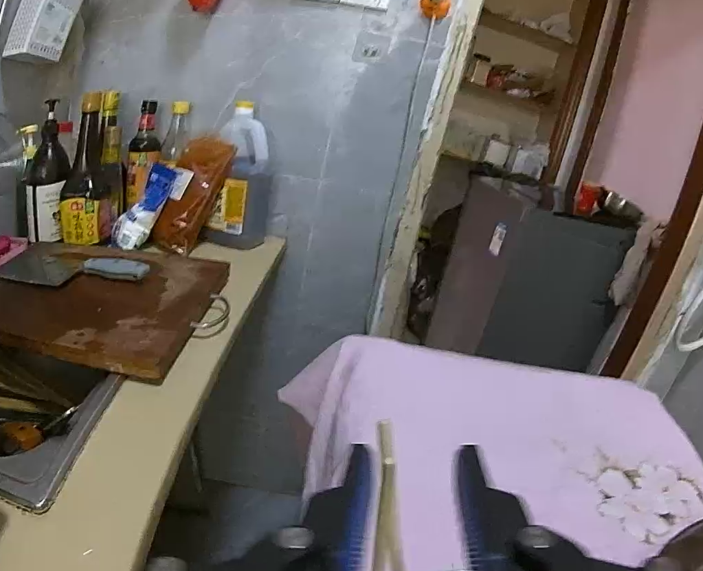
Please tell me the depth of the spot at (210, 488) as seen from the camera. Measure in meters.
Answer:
1.069 meters.
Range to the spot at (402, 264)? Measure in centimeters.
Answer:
85.1 centimeters.
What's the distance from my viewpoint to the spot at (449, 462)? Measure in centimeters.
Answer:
36.0 centimeters.
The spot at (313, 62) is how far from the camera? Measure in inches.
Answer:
27.1 inches.
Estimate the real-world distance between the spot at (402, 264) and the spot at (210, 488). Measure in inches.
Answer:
32.6 inches.
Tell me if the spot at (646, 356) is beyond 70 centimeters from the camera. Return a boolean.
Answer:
True
